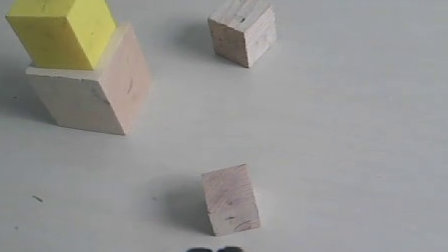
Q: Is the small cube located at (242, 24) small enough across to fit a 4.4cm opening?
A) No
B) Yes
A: A) No
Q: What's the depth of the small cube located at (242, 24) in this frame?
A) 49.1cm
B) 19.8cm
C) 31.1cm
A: A) 49.1cm
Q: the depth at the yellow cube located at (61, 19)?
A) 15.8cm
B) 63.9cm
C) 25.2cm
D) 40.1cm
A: D) 40.1cm
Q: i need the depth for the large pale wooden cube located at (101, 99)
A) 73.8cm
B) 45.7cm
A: B) 45.7cm
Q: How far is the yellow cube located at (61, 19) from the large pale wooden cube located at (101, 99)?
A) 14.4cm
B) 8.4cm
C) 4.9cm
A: B) 8.4cm
